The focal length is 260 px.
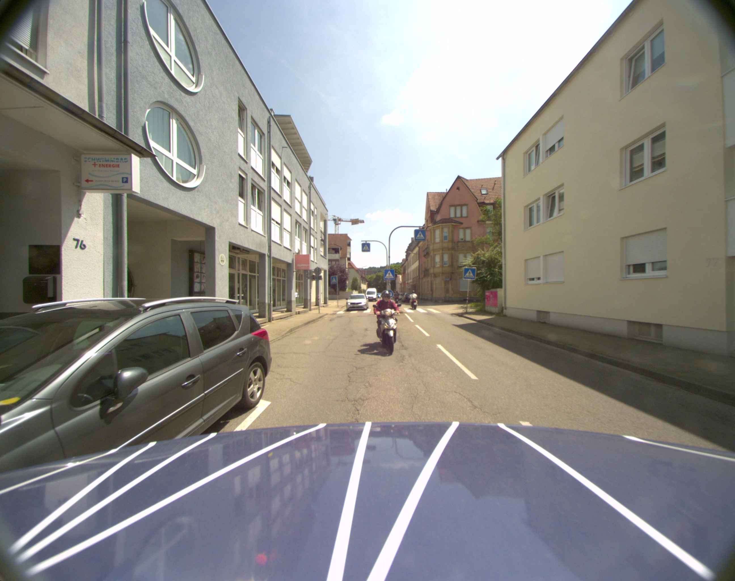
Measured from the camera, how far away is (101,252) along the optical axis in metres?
5.10

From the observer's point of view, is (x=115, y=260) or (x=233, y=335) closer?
(x=233, y=335)

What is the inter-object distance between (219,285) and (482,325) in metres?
11.8

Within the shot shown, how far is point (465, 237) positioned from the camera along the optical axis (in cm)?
3492

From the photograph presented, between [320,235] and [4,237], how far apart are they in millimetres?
21273

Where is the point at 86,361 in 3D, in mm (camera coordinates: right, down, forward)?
(-1883, 453, 1718)

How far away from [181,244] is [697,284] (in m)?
15.0

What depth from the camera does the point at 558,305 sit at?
35.5 feet

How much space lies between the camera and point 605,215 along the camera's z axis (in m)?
8.48

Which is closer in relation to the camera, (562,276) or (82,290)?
(82,290)

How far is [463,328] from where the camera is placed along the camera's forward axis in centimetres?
1204

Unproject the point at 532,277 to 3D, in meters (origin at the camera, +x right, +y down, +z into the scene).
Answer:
(8.11, -0.80, 12.78)

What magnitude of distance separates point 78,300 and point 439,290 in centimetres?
3485

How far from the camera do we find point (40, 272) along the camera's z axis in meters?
4.27

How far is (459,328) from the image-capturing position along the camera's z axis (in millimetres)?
12018

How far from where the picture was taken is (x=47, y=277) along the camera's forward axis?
13.9 feet

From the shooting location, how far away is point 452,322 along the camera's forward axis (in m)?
14.2

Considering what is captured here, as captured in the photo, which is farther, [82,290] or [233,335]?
[82,290]

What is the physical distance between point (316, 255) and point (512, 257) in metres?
15.9

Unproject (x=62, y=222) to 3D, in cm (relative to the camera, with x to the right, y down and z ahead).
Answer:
(-520, -120, 438)

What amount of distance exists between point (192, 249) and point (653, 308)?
1505cm

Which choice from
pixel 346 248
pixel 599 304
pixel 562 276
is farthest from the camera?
pixel 346 248

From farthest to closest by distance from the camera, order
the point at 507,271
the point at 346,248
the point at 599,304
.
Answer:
the point at 346,248, the point at 507,271, the point at 599,304
